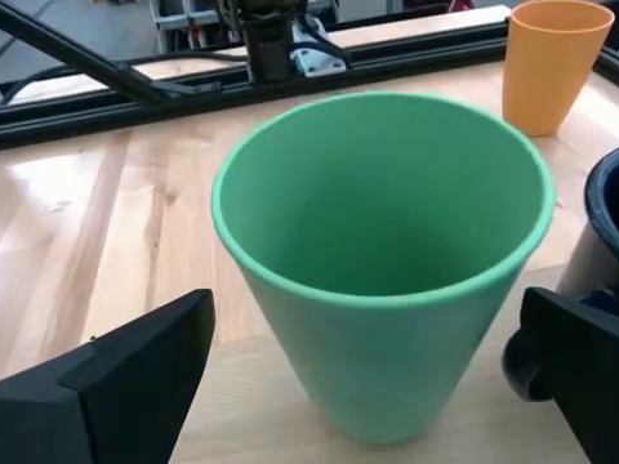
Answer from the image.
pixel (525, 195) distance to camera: 10.8cm
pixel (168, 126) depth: 48.4cm
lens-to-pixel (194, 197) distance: 38.5cm
